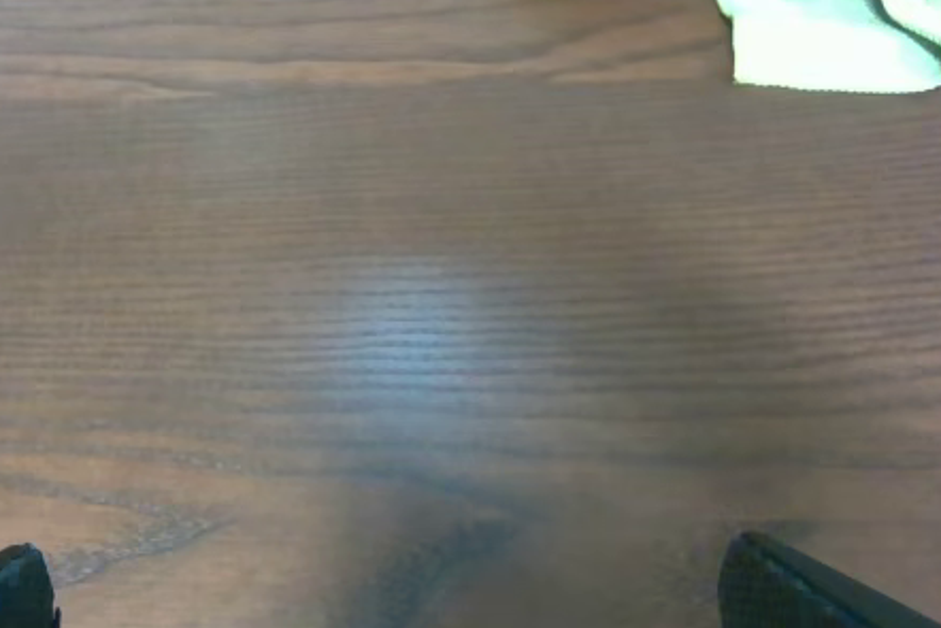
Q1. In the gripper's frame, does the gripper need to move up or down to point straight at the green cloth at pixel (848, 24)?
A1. Move up.

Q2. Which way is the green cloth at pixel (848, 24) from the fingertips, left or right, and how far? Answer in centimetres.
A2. Looks like 18.6 cm to the right.

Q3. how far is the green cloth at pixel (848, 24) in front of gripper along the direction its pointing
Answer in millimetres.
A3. That'd be 225 mm.

